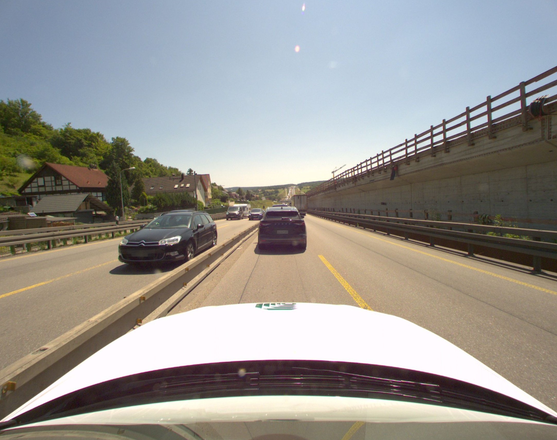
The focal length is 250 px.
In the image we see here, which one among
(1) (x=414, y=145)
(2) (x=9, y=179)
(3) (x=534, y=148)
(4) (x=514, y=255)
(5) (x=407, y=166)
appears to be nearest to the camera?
(4) (x=514, y=255)

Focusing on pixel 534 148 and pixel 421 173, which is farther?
pixel 421 173

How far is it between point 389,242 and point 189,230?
810 centimetres

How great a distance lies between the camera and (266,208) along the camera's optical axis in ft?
31.3

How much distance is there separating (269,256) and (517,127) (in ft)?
33.5

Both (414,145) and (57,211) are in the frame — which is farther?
(57,211)

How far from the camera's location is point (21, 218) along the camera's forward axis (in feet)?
70.5

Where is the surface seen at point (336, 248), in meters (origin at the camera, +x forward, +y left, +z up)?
(9.40, -2.12, -1.03)

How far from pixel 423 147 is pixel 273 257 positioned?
12433 millimetres

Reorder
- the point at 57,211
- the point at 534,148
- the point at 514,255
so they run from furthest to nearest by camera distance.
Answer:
the point at 57,211, the point at 534,148, the point at 514,255

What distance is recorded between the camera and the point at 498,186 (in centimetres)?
1151

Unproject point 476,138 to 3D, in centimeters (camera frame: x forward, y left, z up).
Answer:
(1112, -871, 358)

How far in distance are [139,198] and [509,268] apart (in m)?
55.4

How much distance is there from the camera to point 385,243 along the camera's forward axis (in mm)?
10716

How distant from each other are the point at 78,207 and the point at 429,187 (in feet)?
126

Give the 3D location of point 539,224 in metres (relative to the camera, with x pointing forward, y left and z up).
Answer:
(9.92, -10.02, -0.14)

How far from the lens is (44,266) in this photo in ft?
23.1

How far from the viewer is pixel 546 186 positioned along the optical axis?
952 centimetres

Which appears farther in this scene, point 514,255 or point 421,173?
point 421,173

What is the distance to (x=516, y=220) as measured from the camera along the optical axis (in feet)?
29.2

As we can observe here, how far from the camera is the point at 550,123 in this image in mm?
8200

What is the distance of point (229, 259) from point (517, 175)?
12.1m

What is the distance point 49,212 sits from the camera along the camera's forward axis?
98.6ft
